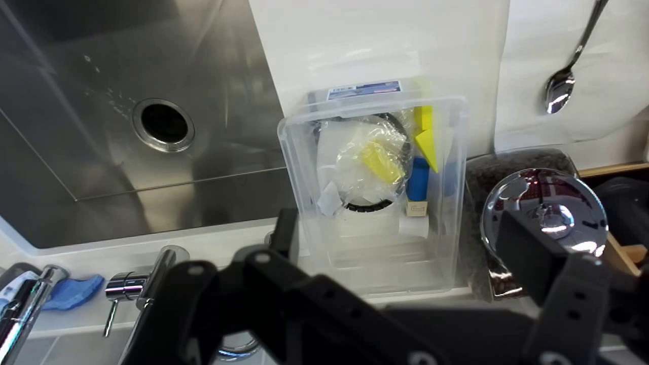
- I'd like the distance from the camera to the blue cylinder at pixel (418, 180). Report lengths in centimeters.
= 53.8
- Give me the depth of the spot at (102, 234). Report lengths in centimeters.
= 75.9
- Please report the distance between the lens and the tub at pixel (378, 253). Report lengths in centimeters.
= 63.3
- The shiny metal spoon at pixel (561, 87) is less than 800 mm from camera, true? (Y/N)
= Y
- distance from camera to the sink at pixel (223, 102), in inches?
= 27.2
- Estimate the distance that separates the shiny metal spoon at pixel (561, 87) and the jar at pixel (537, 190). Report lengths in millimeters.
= 140
